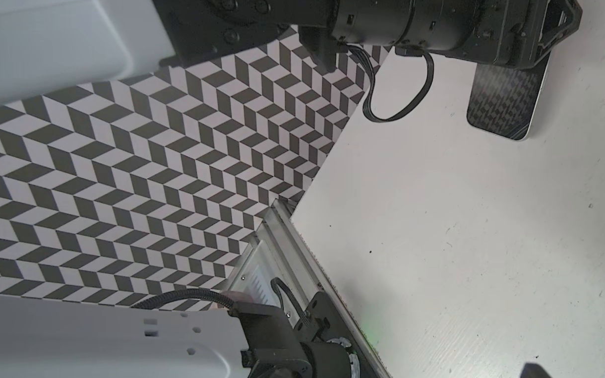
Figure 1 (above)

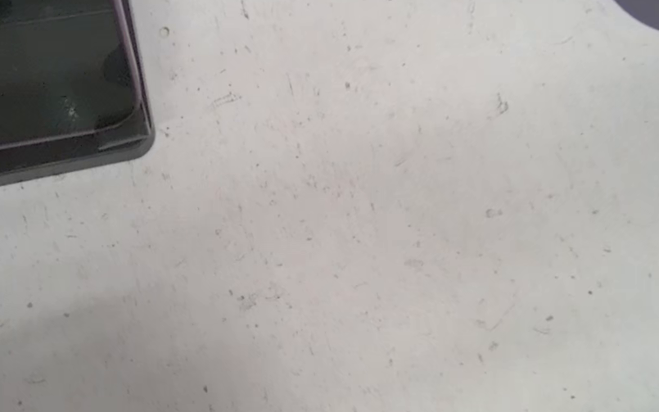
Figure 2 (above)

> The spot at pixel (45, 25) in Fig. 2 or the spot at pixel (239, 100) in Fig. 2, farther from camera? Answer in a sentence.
That would be the spot at pixel (239, 100) in Fig. 2.
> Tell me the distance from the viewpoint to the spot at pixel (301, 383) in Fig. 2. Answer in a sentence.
That's 0.178 m.
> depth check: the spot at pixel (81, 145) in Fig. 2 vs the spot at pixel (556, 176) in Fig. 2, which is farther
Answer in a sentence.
The spot at pixel (556, 176) in Fig. 2 is more distant.
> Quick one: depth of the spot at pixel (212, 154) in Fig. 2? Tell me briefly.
Approximately 0.195 m.
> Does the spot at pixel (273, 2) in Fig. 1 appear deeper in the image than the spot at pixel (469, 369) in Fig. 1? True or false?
false
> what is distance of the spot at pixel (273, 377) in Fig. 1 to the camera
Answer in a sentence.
It's 0.087 m away.
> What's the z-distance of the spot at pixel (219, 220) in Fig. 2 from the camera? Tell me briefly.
Looks like 0.188 m.
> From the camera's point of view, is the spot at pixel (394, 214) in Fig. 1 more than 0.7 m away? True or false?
false
